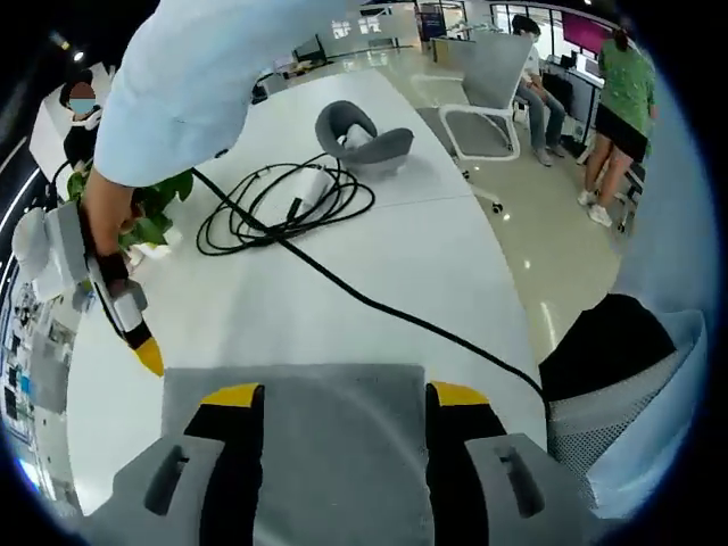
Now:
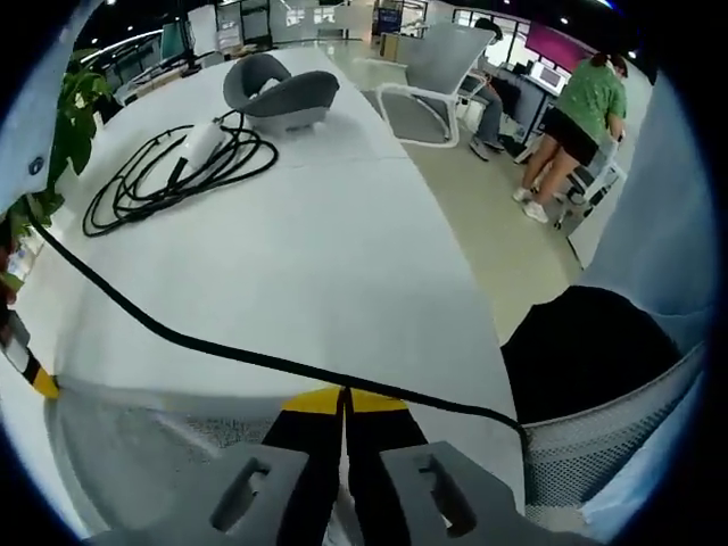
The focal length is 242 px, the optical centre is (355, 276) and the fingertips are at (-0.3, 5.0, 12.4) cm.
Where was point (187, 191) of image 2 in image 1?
[305, 226]
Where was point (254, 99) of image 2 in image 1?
[347, 146]
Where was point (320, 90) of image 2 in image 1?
[402, 143]
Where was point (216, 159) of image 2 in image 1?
[325, 199]
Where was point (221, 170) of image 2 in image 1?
[331, 209]
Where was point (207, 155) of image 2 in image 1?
[317, 196]
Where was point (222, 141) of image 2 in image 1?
[327, 184]
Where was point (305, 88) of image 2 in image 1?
[391, 142]
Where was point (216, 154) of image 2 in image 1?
[325, 195]
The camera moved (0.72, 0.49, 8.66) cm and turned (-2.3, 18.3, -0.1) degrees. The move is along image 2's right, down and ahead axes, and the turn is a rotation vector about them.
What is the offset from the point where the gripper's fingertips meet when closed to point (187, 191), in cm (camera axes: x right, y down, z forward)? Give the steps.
Match in image 1: (305, 226)
Lens distortion: too large to triangulate
Depth ~ 18.3 cm
Right of the camera ~ -16.4 cm
Down from the camera ~ -8.3 cm
Offset = (right, down, depth) - fingertips = (-16.4, -8.3, 18.3) - (-0.3, 5.0, 12.4) = (-16.1, -13.3, 5.9) cm
Between the fingers? no
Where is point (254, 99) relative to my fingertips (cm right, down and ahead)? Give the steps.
Match in image 1: (347, 146)
Lens distortion: too large to triangulate
Depth ~ 18.6 cm
Right of the camera ~ -10.6 cm
Down from the camera ~ -18.6 cm
Offset = (right, down, depth) - fingertips = (-10.6, -18.6, 18.6) - (-0.3, 5.0, 12.4) = (-10.3, -23.6, 6.2) cm
Between the fingers? no
